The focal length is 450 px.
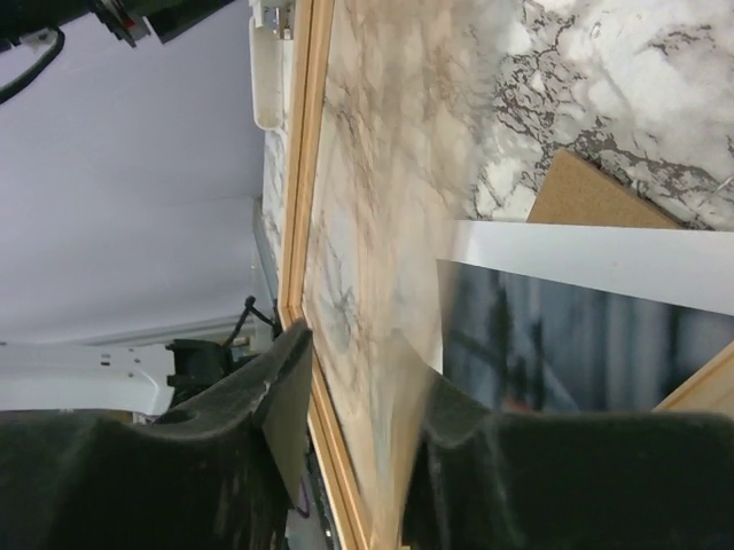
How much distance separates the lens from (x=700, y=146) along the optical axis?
9.7cm

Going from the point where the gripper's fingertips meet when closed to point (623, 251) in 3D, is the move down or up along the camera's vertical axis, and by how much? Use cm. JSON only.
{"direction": "up", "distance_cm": 2.6}

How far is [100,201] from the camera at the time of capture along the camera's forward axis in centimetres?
62.6

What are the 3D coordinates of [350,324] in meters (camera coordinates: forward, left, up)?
(0.340, 0.015, -0.035)

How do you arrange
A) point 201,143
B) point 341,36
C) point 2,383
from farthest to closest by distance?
point 201,143
point 2,383
point 341,36

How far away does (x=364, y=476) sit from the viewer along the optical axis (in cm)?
33.8

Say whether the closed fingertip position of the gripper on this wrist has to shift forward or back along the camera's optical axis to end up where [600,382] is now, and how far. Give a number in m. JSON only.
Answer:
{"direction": "back", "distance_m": 0.027}

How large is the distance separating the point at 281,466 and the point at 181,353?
0.45 metres

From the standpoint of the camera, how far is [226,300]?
86.3cm

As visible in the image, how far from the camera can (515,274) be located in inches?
5.89

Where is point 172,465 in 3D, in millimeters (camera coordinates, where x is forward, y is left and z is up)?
(46, 21, -19)

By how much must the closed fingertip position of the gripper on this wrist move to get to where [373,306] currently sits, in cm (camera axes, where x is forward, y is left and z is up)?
(14.2, -0.8, 0.1)

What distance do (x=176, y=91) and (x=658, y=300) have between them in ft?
1.94

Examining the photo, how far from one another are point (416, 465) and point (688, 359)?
6.7 centimetres

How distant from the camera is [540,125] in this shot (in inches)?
5.47

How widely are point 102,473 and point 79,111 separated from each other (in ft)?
2.06

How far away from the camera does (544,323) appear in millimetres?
140

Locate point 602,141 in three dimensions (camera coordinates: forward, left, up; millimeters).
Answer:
(119, -62, 37)

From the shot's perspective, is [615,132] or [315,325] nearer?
[615,132]

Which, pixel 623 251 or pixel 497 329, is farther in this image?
pixel 497 329

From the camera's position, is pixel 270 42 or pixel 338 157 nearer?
pixel 338 157

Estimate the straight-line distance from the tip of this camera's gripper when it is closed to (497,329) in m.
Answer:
0.05

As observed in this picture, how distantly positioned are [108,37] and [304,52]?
310 mm

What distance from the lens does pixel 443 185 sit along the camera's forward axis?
195 mm

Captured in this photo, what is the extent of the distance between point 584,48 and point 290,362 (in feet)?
0.38

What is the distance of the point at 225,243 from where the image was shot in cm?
75.9

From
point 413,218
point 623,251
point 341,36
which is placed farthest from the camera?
point 341,36
